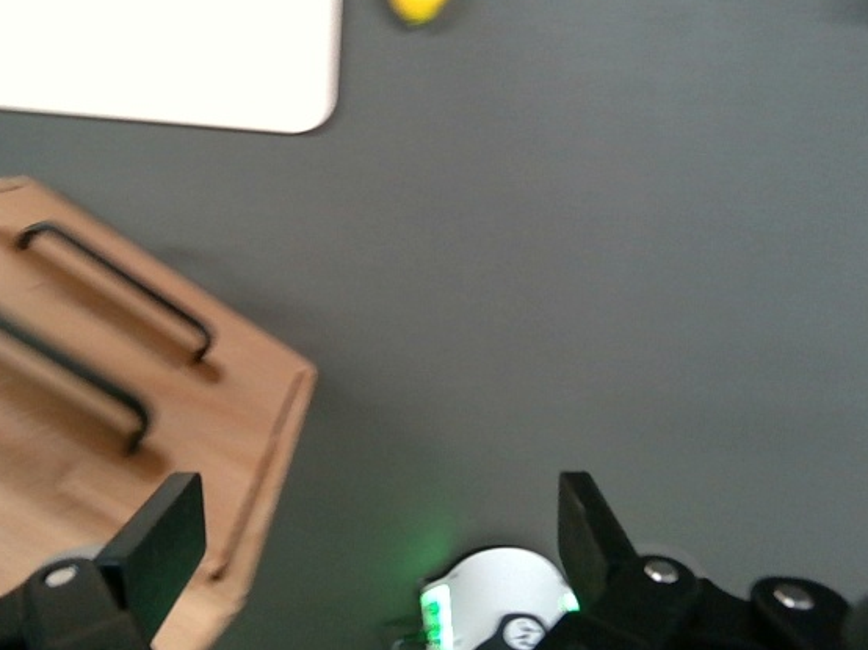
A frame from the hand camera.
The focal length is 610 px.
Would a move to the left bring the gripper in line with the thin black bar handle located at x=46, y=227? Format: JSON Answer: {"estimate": true}
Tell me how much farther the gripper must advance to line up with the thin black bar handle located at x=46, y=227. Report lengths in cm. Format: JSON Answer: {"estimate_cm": 33}
